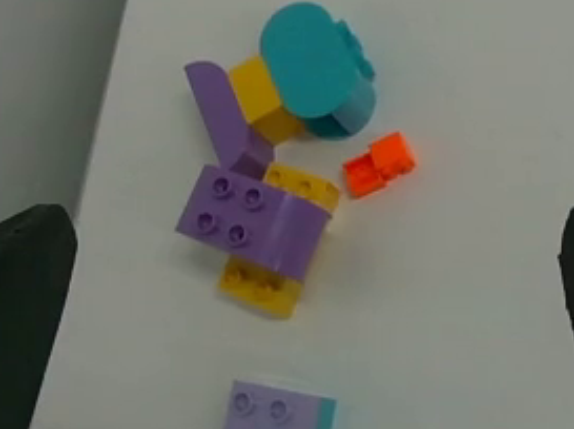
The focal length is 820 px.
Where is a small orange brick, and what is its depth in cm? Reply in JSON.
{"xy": [377, 162], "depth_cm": 36.9}
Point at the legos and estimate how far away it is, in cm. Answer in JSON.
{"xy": [299, 70], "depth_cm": 37.7}
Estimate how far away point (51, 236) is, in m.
0.14
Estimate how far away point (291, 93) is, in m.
0.37
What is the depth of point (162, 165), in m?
0.42
